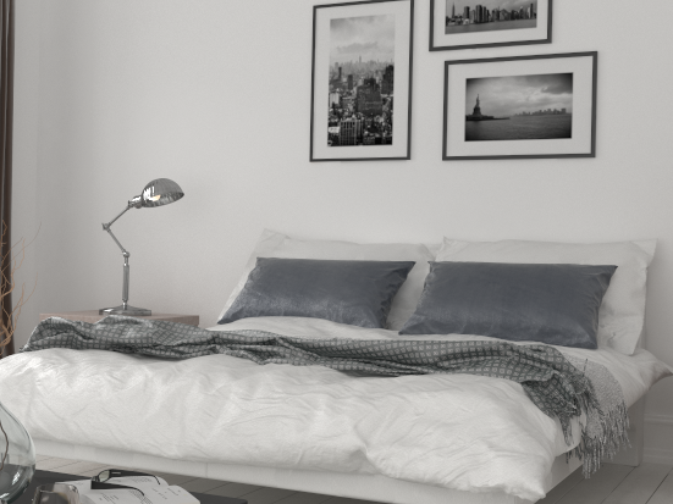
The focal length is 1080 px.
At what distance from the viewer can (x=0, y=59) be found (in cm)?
584

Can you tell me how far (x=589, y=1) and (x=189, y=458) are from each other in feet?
9.96

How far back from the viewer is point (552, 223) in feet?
16.8

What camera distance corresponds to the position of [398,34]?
5.43 metres

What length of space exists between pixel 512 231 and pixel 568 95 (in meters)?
0.68

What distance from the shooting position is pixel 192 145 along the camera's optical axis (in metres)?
5.90

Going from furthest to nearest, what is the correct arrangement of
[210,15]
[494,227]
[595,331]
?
[210,15]
[494,227]
[595,331]

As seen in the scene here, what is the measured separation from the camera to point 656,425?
492 centimetres

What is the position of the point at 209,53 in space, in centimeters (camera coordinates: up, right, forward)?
(109, -69, 587)

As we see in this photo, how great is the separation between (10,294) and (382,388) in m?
3.47

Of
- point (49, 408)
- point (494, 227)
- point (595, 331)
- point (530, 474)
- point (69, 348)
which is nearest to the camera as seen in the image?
point (530, 474)

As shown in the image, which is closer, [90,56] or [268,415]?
[268,415]

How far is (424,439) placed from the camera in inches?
114

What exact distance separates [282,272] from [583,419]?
2.07 meters

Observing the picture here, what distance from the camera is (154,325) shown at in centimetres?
400

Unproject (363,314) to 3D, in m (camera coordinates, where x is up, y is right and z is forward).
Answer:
(-0.27, 0.11, 4.75)

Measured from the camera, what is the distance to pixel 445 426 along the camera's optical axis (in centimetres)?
291

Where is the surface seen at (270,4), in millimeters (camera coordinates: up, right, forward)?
(1314, -351, 5724)

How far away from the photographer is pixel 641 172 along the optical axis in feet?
16.3

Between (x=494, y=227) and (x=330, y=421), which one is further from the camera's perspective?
(x=494, y=227)

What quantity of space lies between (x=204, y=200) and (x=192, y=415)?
2808 mm

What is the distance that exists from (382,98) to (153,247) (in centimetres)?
156

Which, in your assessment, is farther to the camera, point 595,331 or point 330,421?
point 595,331
